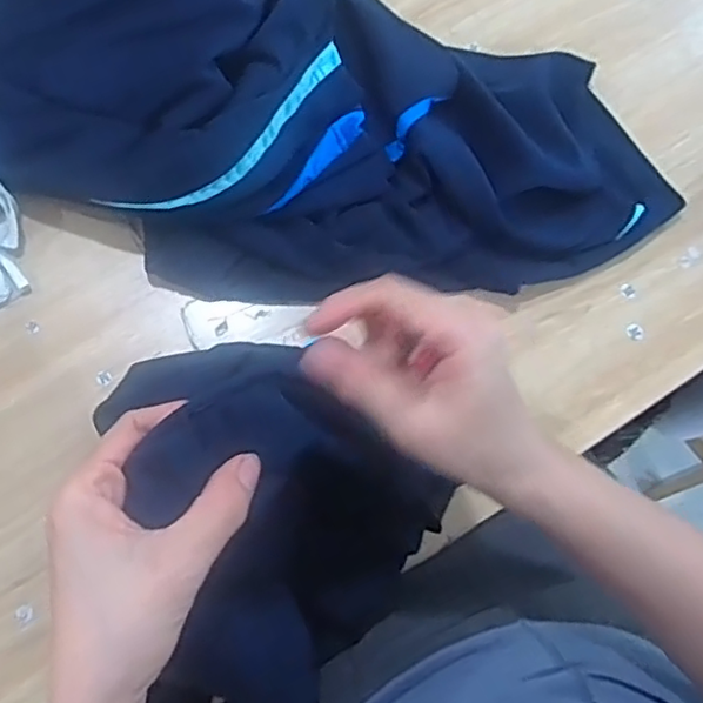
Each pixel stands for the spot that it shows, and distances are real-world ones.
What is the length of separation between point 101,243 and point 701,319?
444mm

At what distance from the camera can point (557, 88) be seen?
56.2cm

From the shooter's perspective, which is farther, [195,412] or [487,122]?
[487,122]

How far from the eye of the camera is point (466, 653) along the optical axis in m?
0.412

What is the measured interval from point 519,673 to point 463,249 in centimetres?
26.7

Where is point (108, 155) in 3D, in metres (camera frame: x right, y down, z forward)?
(-0.165, -0.134, 0.472)

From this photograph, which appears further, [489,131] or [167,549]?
[489,131]

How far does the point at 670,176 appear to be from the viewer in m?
0.593

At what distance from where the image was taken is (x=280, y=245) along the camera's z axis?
52.5 centimetres

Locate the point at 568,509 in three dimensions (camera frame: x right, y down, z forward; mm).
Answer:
(95, 68, 350)

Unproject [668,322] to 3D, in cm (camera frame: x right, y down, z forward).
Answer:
(22.6, -2.5, 56.1)

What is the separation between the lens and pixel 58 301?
52.7cm

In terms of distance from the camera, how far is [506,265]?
1.761 feet

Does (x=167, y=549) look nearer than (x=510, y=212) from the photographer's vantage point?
Yes

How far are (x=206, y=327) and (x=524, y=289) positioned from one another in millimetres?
233

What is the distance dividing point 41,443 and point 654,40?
22.85 inches

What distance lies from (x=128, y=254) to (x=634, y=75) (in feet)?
1.404

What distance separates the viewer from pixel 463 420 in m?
0.328

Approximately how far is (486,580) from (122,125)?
14.69 inches

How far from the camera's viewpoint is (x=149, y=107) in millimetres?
461

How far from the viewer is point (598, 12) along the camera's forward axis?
2.016ft
